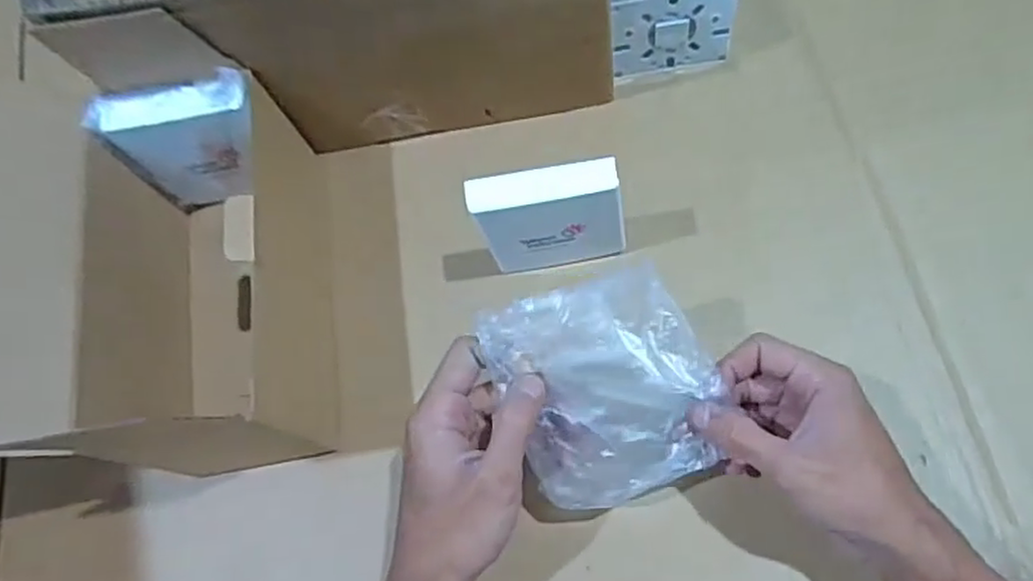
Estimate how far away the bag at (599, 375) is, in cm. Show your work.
Opposite edges: (563, 287), (651, 494)
True size ~ 12.0 cm
Size in pixels = sqrt((651 - 563)**2 + (494 - 287)**2) = 225 px
Focal length ~ 700 px
Distance from the camera = focal length * true size / size in pixels = 700 * 12.0 / 225 = 37.3 cm
